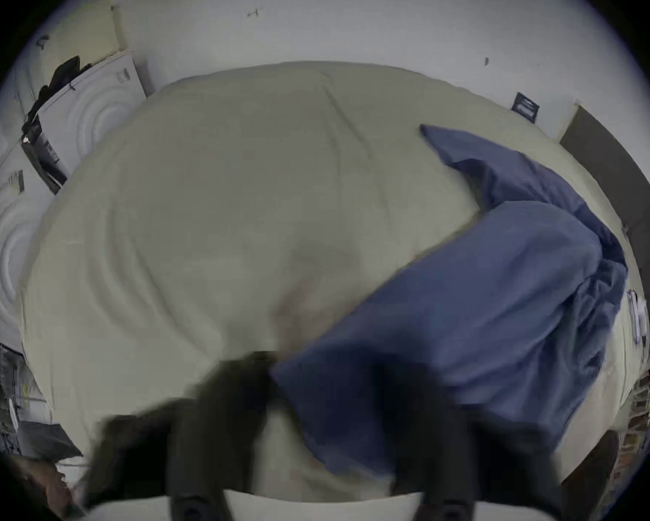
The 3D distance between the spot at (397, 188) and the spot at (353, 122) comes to 0.128 metres.
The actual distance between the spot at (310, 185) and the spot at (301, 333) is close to 0.115 metres.
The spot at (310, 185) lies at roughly 0.164 metres from the camera.
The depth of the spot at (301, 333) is 0.112 metres.
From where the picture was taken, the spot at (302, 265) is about 0.132 metres away.
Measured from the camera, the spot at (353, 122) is 0.223 metres away.
